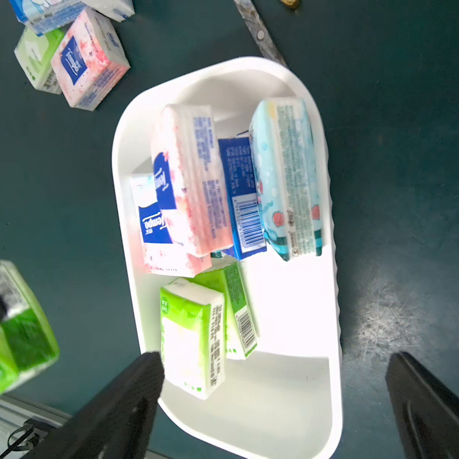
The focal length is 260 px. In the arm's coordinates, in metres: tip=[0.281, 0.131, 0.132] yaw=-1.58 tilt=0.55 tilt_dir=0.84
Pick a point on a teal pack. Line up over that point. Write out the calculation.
Teal pack: at (288, 178)
Where the gripper would land: (338, 276)
Gap right in the picture: about -0.013 m
Gap up in the picture: about 0.068 m
Picture right, in the arm's axes = (cos(yaw), sin(yaw)) = (cos(-1.58), sin(-1.58)) = (-0.009, -1.000)
Picture up, in the arm's axes = (-sin(yaw), cos(yaw)) = (1.000, -0.009)
Move = gap right * picture right + gap up * picture up = -0.013 * (-0.009, -1.000) + 0.068 * (1.000, -0.009) = (0.068, 0.012) m
Goal = tip + move = (0.281, 0.131) + (0.068, 0.012) = (0.349, 0.143) m
Distance to move = sqrt(0.068^2 + 0.012^2) = 0.069 m
Lined up before the move (within 0.02 m)? 0.069 >= 0.02, so no
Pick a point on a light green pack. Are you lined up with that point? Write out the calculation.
Light green pack: at (5, 330)
Where the gripper would land: (338, 276)
Gap right in the picture: about -0.200 m
Gap up in the picture: about -0.027 m
Picture right, in the arm's axes = (cos(yaw), sin(yaw)) = (cos(-1.58), sin(-1.58)) = (-0.009, -1.000)
Picture up, in the arm's axes = (-sin(yaw), cos(yaw)) = (1.000, -0.009)
Move = gap right * picture right + gap up * picture up = -0.200 * (-0.009, -1.000) + (-0.027) * (1.000, -0.009) = (-0.025, 0.200) m
Goal = tip + move = (0.281, 0.131) + (-0.025, 0.200) = (0.256, 0.331) m
Distance to move = sqrt((-0.025)^2 + 0.200^2) = 0.202 m
Lined up (within 0.02 m)? 0.202 >= 0.02, so no
